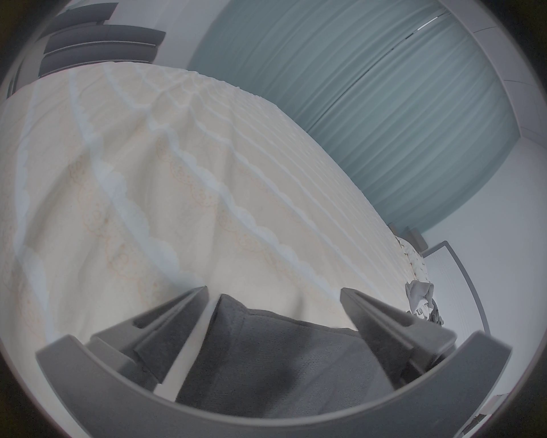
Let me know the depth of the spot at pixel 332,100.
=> Depth: 975 mm.
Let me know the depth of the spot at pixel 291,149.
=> Depth: 385 mm.
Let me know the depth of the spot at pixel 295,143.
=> Depth: 479 mm.
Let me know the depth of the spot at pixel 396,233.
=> Depth: 1422 mm.
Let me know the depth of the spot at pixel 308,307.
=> Depth: 126 mm.
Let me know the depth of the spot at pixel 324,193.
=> Depth: 346 mm.
